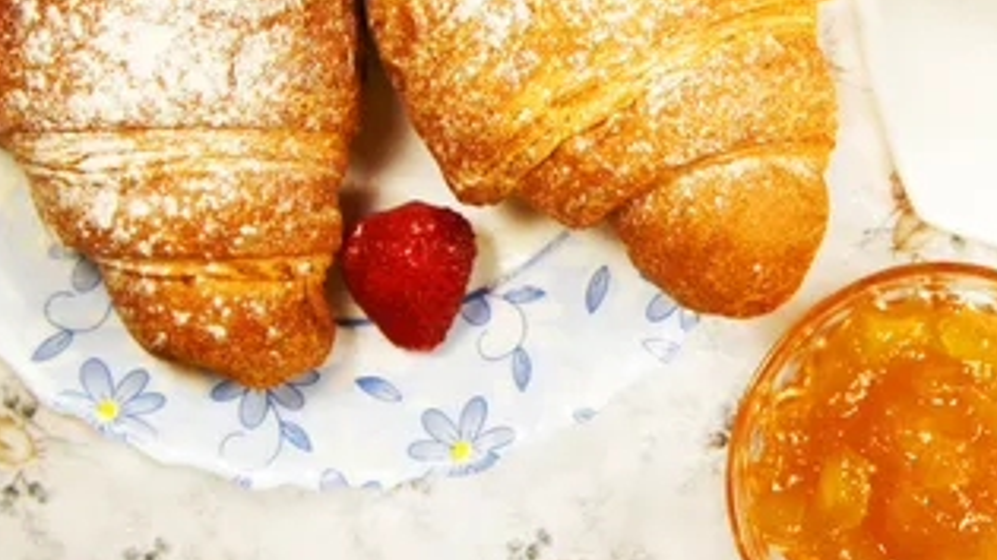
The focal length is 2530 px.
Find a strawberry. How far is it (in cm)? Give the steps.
Pixel: (409, 270)
Edge pixels: (409, 204), (413, 349)
Span in the image = √((413 − 409)² + (349 − 204)²) = 145 px
Real span ≈ 3.0 cm
Distance from the camera = focal length × real span / span in the image = 2530 × 3.0 / 145 = 52.3 cm
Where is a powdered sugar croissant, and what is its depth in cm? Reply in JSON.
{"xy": [178, 7], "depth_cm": 49.4}
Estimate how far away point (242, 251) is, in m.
0.504
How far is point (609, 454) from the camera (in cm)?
54.5
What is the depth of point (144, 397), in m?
0.523
